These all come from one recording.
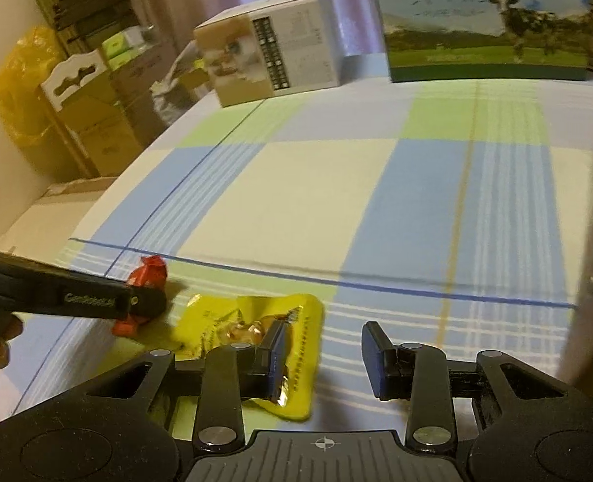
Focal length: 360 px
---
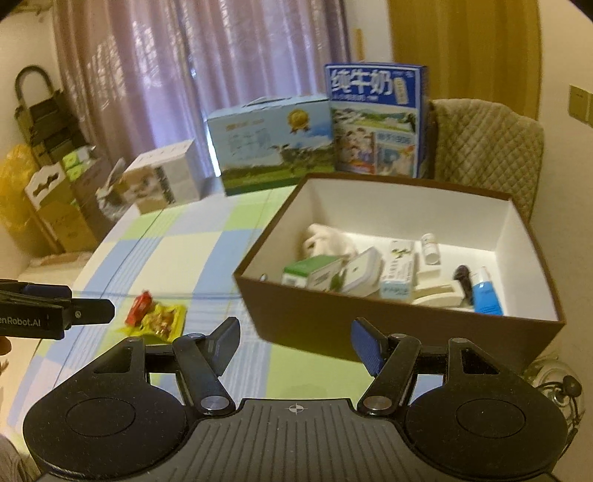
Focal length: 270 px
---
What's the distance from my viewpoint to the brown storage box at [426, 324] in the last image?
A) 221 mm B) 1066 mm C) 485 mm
A) 221 mm
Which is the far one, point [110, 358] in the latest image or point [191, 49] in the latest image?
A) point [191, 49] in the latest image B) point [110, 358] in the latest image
A) point [191, 49] in the latest image
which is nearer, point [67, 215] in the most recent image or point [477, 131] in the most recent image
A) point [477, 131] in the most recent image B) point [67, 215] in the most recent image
A) point [477, 131] in the most recent image
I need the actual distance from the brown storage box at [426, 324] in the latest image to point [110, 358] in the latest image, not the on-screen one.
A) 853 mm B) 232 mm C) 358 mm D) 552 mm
B) 232 mm
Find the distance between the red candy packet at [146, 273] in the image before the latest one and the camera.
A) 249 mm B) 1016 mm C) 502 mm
A) 249 mm
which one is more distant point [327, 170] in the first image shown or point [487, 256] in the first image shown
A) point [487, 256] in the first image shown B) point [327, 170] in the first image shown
B) point [327, 170] in the first image shown
